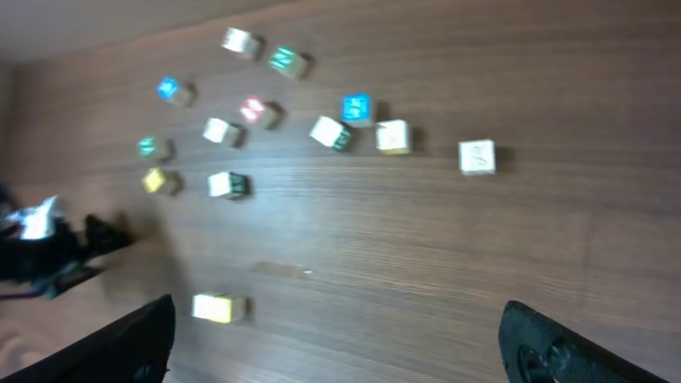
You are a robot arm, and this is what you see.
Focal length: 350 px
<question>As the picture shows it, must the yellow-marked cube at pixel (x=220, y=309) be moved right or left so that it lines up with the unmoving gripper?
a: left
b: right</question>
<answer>b</answer>
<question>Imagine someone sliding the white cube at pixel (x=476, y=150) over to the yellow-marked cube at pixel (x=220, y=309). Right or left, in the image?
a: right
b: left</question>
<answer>b</answer>
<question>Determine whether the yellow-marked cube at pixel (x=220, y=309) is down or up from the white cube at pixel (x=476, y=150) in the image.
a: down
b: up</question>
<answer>a</answer>
